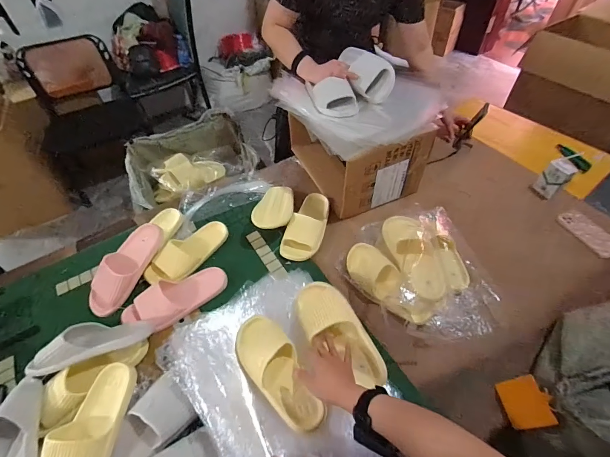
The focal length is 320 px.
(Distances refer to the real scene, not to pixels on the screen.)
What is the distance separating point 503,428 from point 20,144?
2263 millimetres

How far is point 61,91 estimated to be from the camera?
5.626 feet

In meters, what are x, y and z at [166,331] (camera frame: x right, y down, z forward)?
(-0.324, 0.241, 0.757)

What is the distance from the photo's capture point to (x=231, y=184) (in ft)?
3.452

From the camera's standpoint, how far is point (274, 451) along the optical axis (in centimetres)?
60.5

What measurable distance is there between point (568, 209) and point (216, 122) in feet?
4.074

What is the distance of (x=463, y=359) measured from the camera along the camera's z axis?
708 mm

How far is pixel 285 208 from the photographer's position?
91.8cm

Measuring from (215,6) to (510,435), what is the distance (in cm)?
247.8

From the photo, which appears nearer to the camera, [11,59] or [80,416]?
[80,416]

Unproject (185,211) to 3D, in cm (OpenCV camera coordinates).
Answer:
(-36.0, -5.1, 97.6)

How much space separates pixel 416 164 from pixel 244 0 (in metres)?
1.871

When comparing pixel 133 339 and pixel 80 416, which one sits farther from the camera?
pixel 133 339

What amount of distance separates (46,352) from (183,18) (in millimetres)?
1798

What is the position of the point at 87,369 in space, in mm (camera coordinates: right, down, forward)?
(-461, 300, 688)

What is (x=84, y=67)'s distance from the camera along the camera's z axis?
1730 mm

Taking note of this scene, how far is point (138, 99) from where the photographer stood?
1898 millimetres

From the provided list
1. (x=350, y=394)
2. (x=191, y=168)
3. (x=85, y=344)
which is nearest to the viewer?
(x=350, y=394)

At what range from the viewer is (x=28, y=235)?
1.739 meters

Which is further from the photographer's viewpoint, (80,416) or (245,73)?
(245,73)

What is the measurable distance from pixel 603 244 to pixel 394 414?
77.2cm

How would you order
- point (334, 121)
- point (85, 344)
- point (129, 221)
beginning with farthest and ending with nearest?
point (129, 221) > point (334, 121) > point (85, 344)

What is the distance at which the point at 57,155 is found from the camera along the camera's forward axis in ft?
5.789
